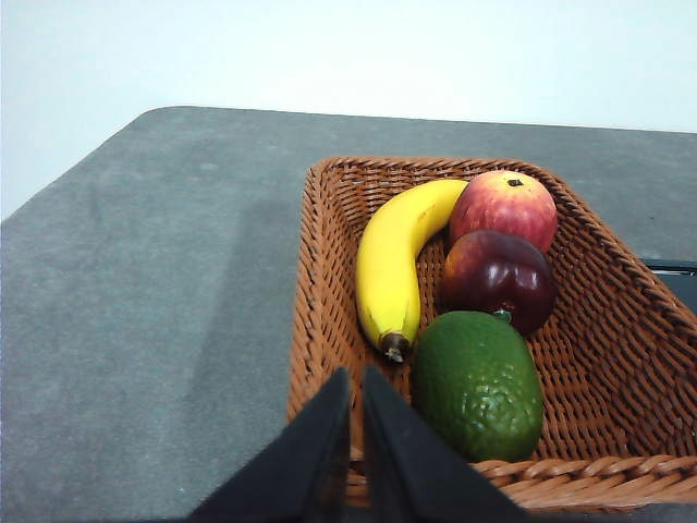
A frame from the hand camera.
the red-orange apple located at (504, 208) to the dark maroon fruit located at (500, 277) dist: 6 centimeters
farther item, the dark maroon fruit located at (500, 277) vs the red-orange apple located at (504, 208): the red-orange apple
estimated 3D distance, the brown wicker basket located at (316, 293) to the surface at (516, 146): 48 centimeters
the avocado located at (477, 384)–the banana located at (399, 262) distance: 11 centimeters
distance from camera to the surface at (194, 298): 33 centimeters
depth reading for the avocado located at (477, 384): 20 centimeters
